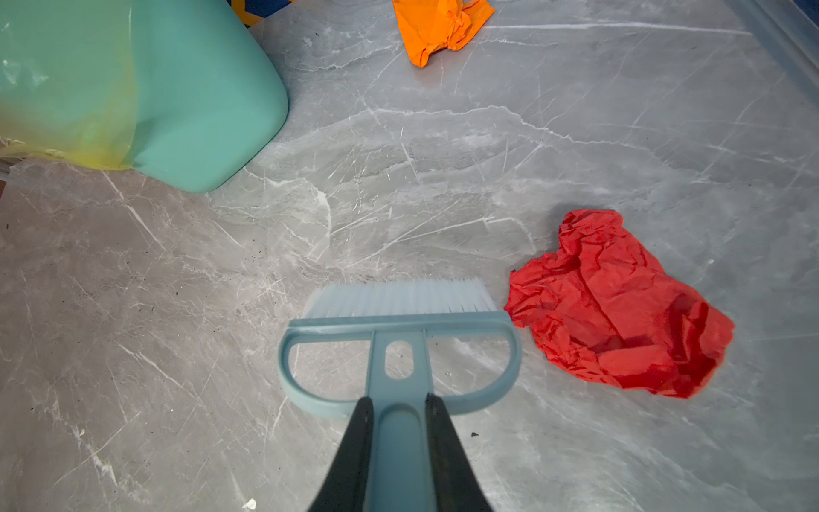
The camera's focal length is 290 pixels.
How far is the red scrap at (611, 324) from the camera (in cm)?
17.8
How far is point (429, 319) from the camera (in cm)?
12.2
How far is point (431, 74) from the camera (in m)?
0.306
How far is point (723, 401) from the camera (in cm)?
16.6
